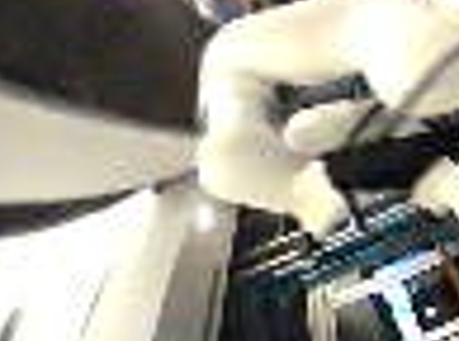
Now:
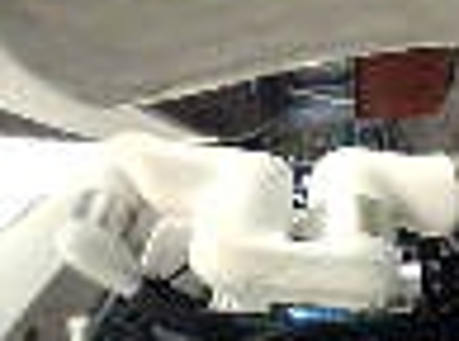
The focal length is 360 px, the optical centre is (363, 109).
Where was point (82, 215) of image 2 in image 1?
[222, 120]
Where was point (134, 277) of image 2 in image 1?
[307, 166]
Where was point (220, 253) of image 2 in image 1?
[421, 42]
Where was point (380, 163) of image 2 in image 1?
out of view
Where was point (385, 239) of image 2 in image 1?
out of view
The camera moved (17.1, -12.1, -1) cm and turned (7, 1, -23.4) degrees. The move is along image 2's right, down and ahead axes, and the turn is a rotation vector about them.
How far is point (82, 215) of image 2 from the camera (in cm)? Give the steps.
Match in image 1: (222, 120)
Lens distortion: too large to triangulate
Depth by eye: about 32.0 cm
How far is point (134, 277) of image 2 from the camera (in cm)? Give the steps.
Match in image 1: (307, 166)
Lens distortion: too large to triangulate
Depth by eye: about 33.8 cm
